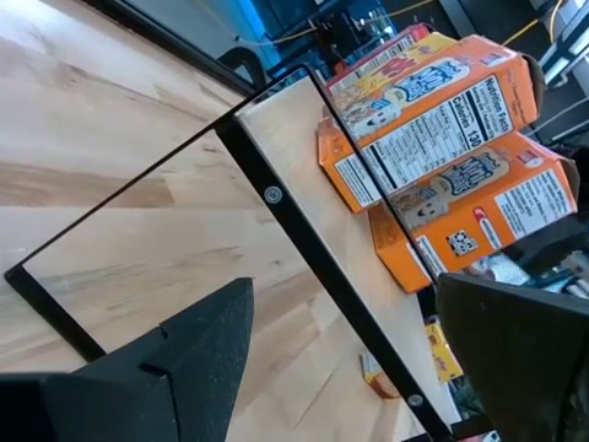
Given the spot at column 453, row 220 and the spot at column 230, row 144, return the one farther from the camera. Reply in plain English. The spot at column 453, row 220.
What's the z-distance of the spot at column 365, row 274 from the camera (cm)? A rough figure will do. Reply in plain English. Maybe 21 centimeters.
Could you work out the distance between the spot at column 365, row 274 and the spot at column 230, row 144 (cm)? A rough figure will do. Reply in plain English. Roughly 10 centimeters.
